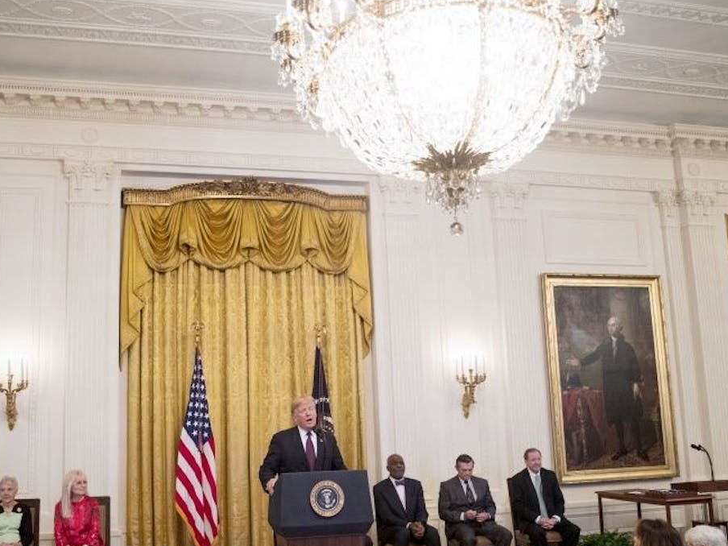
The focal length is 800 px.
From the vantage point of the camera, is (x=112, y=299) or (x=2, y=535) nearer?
(x=2, y=535)

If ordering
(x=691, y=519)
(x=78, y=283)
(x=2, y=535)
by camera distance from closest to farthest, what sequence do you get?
(x=2, y=535)
(x=78, y=283)
(x=691, y=519)

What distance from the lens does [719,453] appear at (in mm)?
10032

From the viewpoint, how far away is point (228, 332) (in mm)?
8655

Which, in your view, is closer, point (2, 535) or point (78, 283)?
point (2, 535)

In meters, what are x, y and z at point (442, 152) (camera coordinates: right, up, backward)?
(0.46, 0.71, -4.80)

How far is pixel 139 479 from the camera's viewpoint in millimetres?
8140

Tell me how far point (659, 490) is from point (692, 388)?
1.64 meters

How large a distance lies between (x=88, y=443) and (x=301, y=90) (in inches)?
179

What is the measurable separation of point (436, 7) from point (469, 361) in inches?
210

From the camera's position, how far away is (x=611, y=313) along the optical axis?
1005cm

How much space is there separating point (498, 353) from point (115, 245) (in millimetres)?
4496

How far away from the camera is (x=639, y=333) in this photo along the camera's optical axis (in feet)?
33.3

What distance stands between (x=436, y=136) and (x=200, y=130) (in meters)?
4.78

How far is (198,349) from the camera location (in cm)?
847

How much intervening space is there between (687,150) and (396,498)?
6192 millimetres

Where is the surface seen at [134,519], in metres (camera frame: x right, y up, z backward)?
(-2.35, -2.53, -7.98)

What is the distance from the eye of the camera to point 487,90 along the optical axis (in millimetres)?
4684

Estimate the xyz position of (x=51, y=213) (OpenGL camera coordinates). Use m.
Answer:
(-3.28, 0.62, -8.22)

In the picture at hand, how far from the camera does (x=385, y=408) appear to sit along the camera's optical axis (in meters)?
8.89

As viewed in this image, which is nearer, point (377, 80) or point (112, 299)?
point (377, 80)

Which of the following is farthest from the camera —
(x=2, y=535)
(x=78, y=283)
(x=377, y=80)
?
(x=78, y=283)

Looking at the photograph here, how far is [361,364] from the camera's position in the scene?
9.10 m
